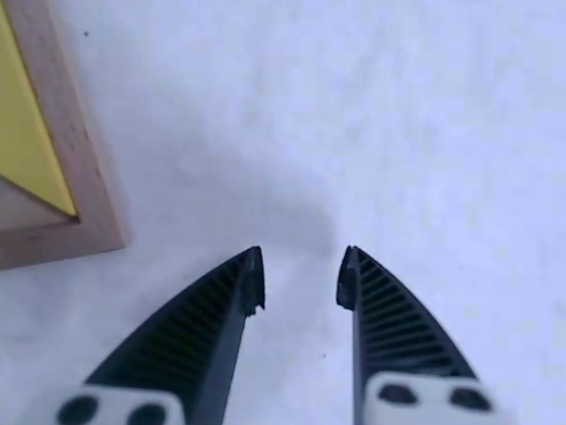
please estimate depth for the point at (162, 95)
0.124 metres
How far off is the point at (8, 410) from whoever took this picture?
0.148 metres
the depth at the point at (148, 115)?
0.125 metres
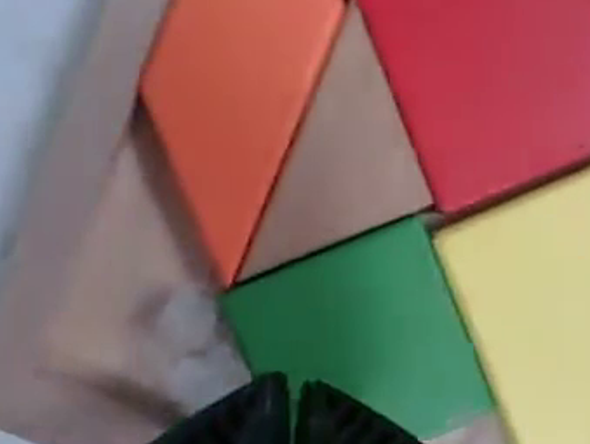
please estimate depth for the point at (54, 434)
0.127 metres
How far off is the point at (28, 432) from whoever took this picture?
0.127 metres
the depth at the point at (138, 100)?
0.125 metres
